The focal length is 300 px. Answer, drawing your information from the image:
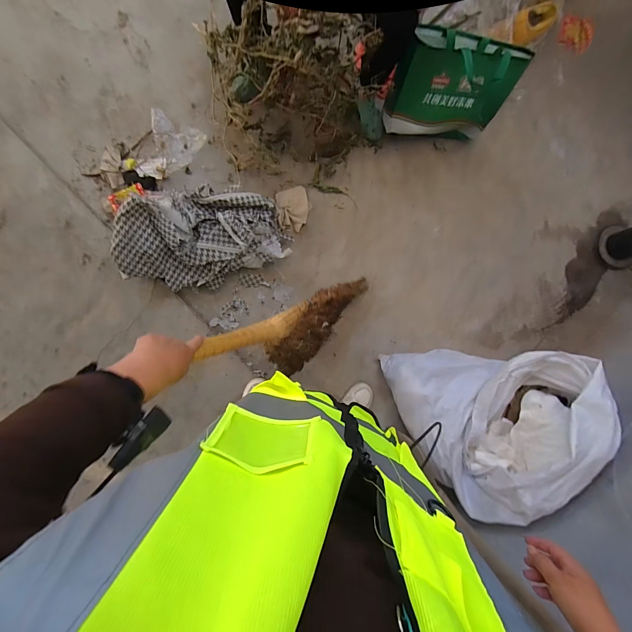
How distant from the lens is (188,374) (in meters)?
1.16

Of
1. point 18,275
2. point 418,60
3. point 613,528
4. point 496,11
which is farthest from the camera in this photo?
point 496,11

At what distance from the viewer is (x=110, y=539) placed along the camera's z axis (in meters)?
0.16

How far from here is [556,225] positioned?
1396mm

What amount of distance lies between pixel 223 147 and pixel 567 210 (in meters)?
1.59

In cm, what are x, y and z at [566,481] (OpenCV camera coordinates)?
(68.7, 45.2, 83.2)

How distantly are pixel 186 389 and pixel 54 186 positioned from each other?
963 mm

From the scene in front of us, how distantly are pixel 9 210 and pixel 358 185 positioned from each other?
1.41m

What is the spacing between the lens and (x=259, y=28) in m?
0.95

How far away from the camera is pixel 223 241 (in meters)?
1.12

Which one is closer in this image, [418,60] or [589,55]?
[418,60]

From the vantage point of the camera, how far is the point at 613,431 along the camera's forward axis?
34.01 inches

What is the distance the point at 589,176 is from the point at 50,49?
2.44 metres

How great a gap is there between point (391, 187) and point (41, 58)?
61.58 inches

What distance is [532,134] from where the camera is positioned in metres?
1.44

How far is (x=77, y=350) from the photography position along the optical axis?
118.9 cm

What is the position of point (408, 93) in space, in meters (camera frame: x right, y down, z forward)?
(0.347, -0.834, 1.139)

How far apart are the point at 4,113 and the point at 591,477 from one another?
7.986ft

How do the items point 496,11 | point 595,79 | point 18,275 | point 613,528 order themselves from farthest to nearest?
point 595,79 → point 496,11 → point 18,275 → point 613,528

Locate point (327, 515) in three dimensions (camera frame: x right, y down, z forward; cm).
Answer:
(0.8, 13.0, 19.8)

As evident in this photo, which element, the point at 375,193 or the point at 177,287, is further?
the point at 375,193

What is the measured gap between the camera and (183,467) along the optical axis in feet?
0.71

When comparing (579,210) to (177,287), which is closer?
(177,287)
